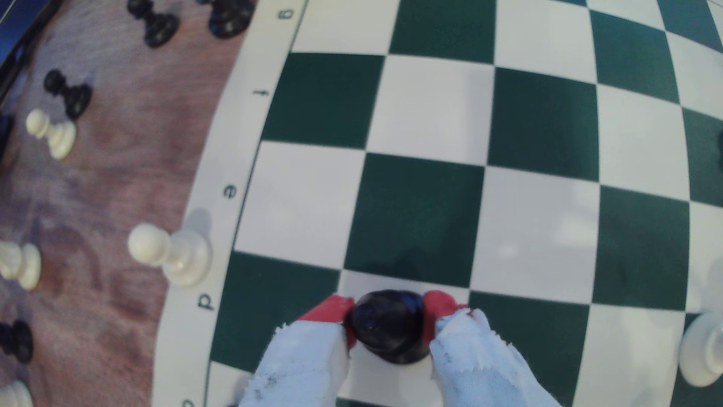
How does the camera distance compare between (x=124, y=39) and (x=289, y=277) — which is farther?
(x=124, y=39)

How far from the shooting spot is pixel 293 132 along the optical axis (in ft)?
0.480

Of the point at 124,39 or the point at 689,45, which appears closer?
the point at 689,45

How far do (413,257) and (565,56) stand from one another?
8.6 centimetres

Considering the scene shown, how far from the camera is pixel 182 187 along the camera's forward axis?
0.148 meters

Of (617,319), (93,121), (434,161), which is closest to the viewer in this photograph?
(617,319)

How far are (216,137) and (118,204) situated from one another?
0.049 meters

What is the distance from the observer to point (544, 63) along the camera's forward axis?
0.140 metres

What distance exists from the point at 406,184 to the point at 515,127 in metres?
0.038

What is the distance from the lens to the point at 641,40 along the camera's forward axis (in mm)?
138

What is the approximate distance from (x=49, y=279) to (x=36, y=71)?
0.476 feet

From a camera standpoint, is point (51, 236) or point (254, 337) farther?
point (51, 236)

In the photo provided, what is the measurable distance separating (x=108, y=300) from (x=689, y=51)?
24.5 cm

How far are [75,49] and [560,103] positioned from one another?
0.241 metres

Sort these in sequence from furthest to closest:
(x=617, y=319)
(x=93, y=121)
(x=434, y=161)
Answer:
(x=93, y=121) > (x=434, y=161) > (x=617, y=319)

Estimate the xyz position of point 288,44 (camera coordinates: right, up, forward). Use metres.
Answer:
(-0.033, 0.061, 0.157)

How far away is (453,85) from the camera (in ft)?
0.468

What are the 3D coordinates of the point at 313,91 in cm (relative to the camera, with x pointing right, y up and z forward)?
(-2.2, 4.0, 15.0)

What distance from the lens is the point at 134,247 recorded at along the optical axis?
112 mm

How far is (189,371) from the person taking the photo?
0.128 metres

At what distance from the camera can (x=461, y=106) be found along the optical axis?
140 millimetres

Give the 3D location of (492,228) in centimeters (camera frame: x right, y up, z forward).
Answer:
(3.2, -0.4, 12.8)

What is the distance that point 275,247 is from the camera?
13.6 centimetres
